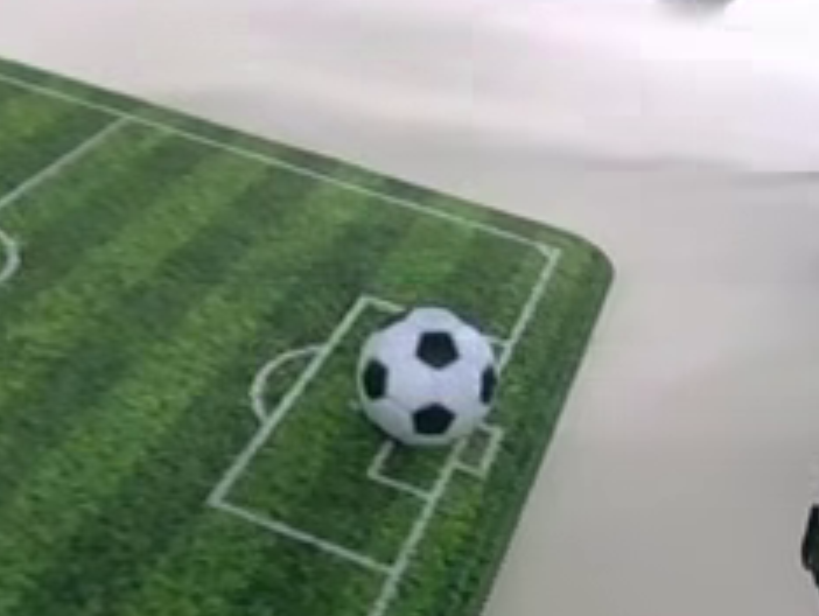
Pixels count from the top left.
Q1. Would the soccer ball make it through a 9 mm-wide passage? Answer yes or no.
A1. no

Q2. Estimate the camera's range to the soccer ball.
A2. 218 mm

